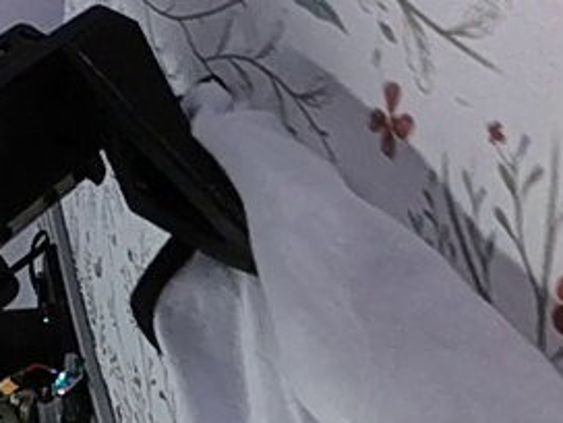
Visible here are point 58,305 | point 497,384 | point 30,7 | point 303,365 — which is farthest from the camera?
point 30,7

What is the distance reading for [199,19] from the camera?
23.8 centimetres

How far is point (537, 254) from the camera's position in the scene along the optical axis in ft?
0.331

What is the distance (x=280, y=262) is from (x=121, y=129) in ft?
0.224

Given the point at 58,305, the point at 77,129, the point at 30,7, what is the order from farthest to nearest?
the point at 30,7
the point at 58,305
the point at 77,129

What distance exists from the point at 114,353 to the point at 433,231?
28.9 cm

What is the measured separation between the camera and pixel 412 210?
0.130m

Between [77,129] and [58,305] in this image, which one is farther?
[58,305]

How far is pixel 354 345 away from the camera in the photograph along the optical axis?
0.123m

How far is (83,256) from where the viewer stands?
46.2 centimetres

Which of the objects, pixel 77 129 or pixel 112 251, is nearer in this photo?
pixel 77 129

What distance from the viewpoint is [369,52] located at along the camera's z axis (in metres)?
0.142

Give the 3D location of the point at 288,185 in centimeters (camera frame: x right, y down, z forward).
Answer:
(0.2, -0.5, 14.7)

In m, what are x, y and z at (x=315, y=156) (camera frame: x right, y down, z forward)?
(0.007, -0.012, 0.154)

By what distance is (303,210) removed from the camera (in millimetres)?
142

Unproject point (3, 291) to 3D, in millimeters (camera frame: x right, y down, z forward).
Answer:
(-85, 24, 203)

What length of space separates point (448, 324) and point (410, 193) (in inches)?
1.12

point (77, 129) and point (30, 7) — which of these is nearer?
point (77, 129)

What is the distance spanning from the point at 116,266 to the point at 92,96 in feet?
0.617

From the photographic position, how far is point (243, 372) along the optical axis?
18.8 cm

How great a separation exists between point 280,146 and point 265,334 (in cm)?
4.9

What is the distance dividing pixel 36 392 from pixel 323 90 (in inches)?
17.05

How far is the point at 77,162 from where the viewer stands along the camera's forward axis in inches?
8.29
